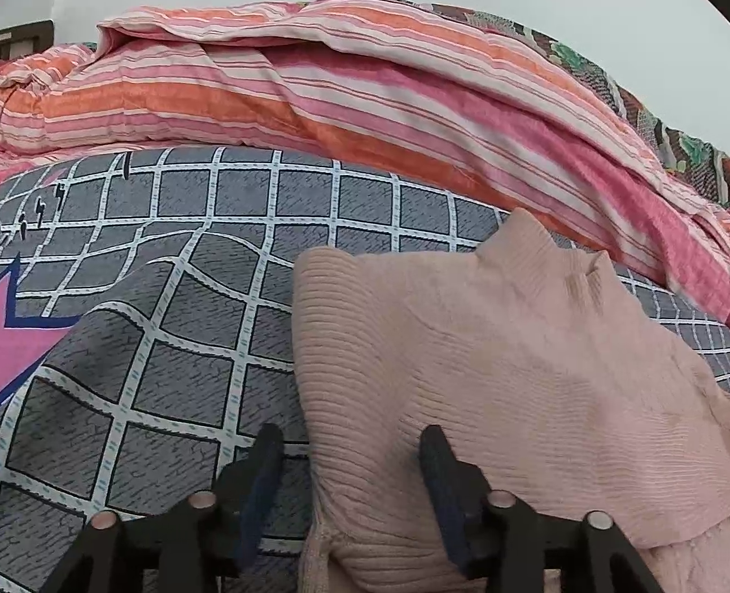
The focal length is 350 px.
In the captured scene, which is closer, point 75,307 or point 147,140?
point 75,307

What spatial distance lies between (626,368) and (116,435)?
287mm

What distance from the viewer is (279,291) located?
180mm

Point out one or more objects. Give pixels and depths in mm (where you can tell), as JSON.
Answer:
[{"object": "dark headboard", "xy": [0, 43]}, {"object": "grey checked bedsheet", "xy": [222, 223]}, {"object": "pale pink ribbed knit sweater", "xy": [515, 360], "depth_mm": 163}]

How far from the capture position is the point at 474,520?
6.5cm

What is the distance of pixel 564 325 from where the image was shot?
207mm

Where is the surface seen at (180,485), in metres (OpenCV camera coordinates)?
(-0.059, 0.059, 0.087)

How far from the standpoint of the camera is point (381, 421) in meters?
0.108

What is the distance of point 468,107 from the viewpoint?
27.0 cm

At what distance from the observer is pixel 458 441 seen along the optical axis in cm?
11.4

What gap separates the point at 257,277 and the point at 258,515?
132mm

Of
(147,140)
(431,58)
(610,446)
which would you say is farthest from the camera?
(147,140)

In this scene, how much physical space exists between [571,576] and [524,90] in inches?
13.55

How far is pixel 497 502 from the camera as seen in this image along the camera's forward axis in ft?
0.222

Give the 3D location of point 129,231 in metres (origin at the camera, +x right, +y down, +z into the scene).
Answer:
(-0.149, -0.047, 0.183)

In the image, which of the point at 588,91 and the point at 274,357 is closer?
the point at 274,357

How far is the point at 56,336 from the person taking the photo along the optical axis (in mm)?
114

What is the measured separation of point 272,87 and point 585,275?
0.311 meters
